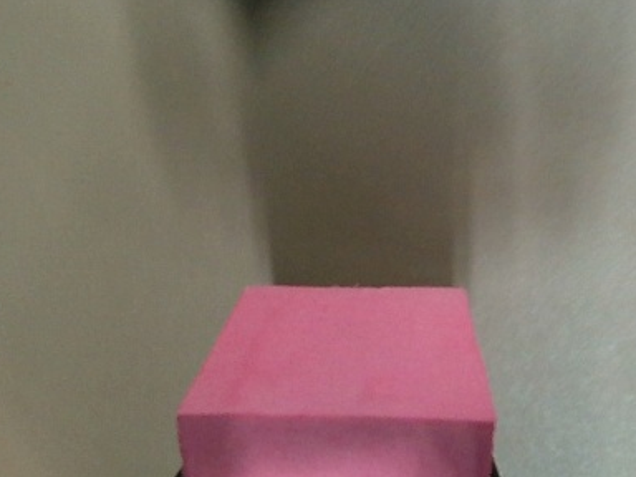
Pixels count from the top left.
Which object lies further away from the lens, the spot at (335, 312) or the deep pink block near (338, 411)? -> the spot at (335, 312)
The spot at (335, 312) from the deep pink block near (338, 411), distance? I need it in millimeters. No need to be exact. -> 39 millimetres
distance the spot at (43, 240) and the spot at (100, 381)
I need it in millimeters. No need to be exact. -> 58 millimetres
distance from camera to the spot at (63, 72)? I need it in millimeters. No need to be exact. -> 221 millimetres
